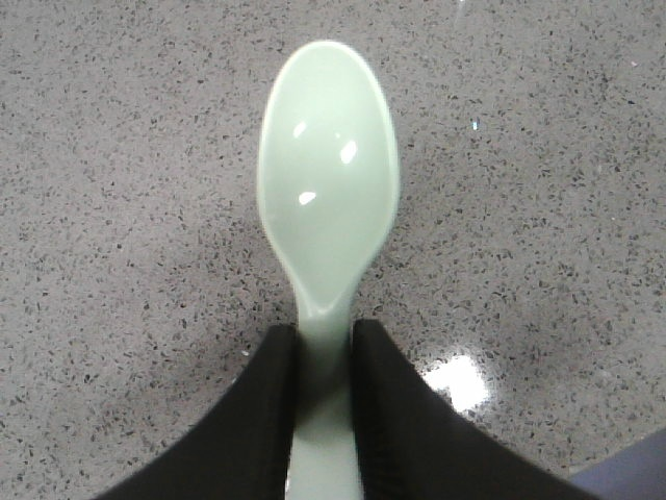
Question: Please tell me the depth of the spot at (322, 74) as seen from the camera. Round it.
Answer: The camera is 11 centimetres from the spot at (322, 74).

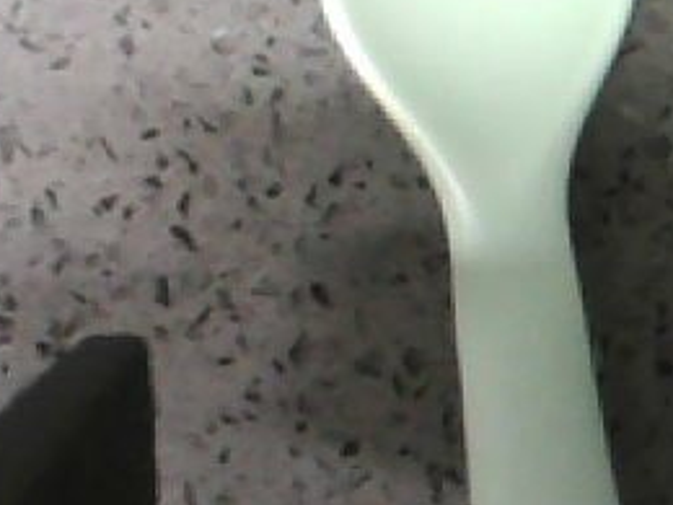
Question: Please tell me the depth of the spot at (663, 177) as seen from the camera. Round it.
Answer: The camera is 13 centimetres from the spot at (663, 177).

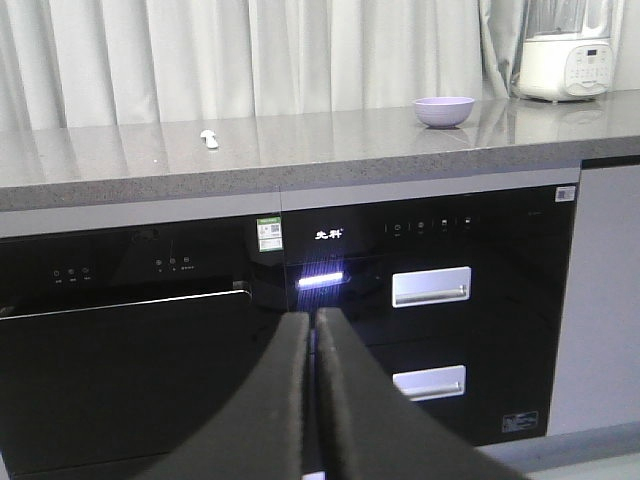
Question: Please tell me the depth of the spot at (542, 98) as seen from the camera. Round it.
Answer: The camera is 141 centimetres from the spot at (542, 98).

